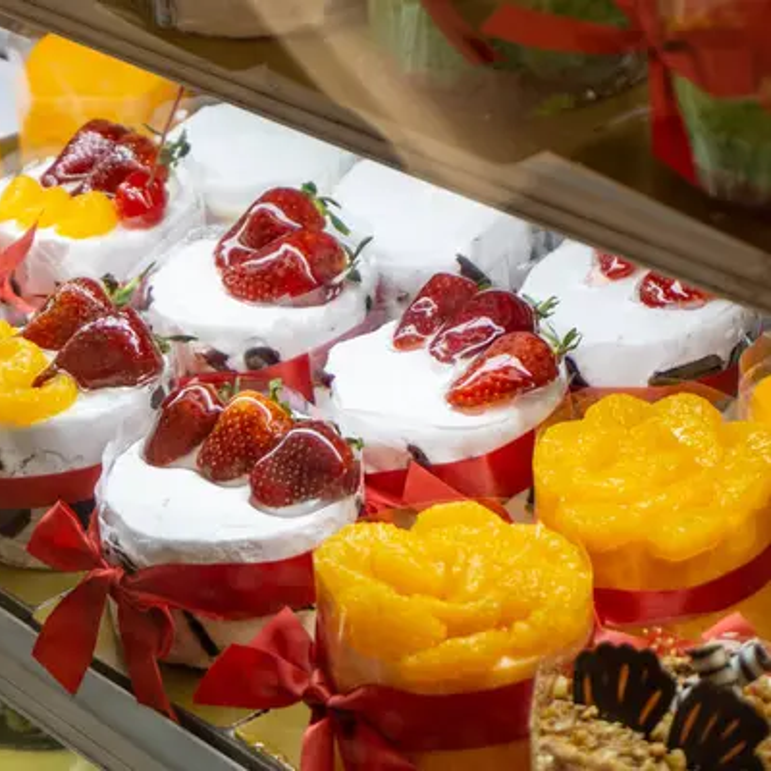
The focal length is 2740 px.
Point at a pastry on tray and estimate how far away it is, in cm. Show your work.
Pixel: (638, 322)
Endpoints: (527, 280), (737, 359)
Size in pixels = √((737 − 527)² + (359 − 280)²) = 224 px
True size ≈ 8.2 cm
Distance = focal length × true size ÷ size in pixels = 2740 × 8.2 ÷ 224 = 100.3 cm
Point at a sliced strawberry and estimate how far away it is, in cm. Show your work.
Pixel: (108, 353)
Endpoints: (33, 380), (155, 344)
Size in pixels = √((155 − 33)² + (380 − 344)²) = 127 px
True size ≈ 4.8 cm
Distance = focal length × true size ÷ size in pixels = 2740 × 4.8 ÷ 127 = 103.6 cm
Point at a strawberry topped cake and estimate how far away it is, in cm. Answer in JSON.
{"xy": [35, 413], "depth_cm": 102.7}
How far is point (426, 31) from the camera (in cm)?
77.6
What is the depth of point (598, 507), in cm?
91.7
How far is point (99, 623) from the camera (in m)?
0.99
